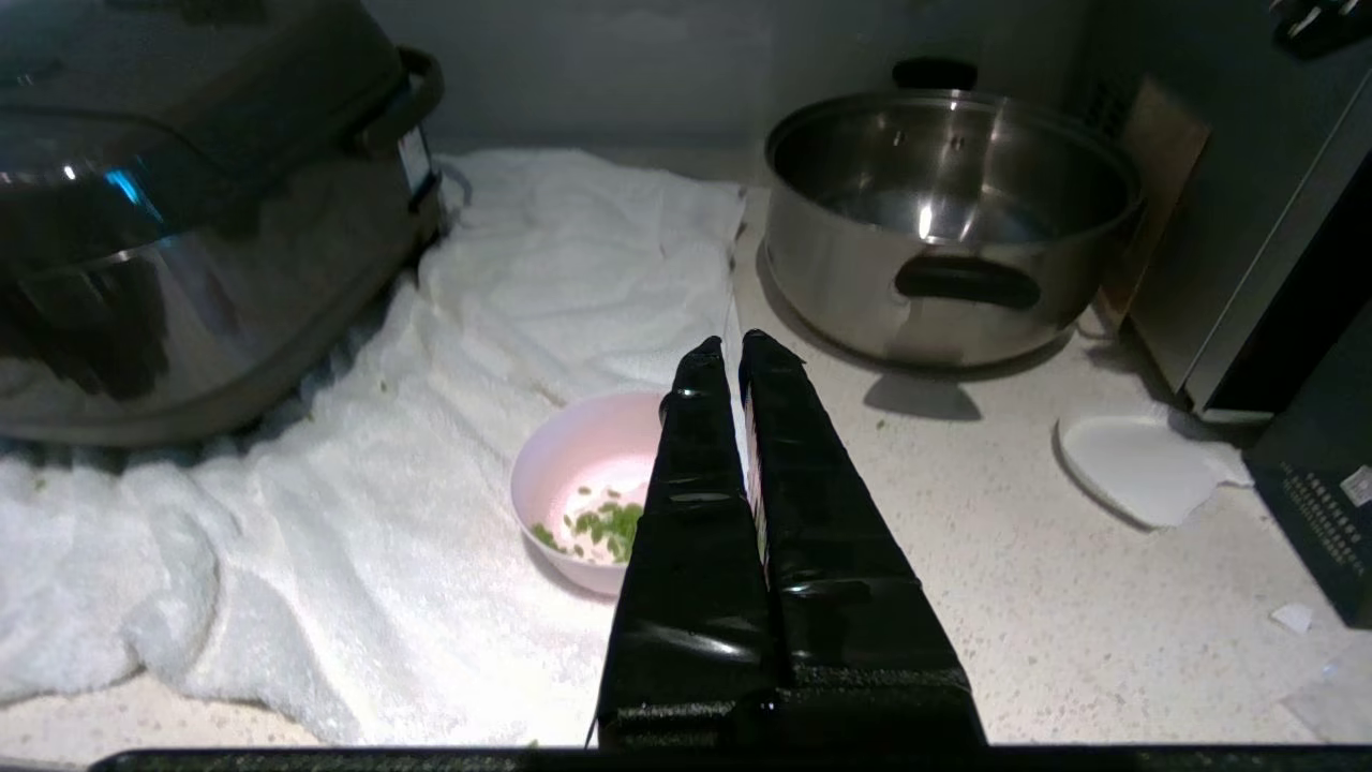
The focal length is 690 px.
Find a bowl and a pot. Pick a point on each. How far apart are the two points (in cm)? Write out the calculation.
Bowl: at (583, 464), depth ~ 39.8 cm
Pot: at (959, 202), depth ~ 56.6 cm
Difference in the image plane ~ 35.0 cm
Depth difference = 56.6 - 39.8 = 16.8 cm
Straight-line distance = sqrt(difference in the image plane**2 + depth difference**2) = sqrt(35.0**2 + 16.8**2) = 38.8 cm
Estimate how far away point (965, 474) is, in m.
0.413
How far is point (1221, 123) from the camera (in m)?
0.398
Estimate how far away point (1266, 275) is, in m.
0.360
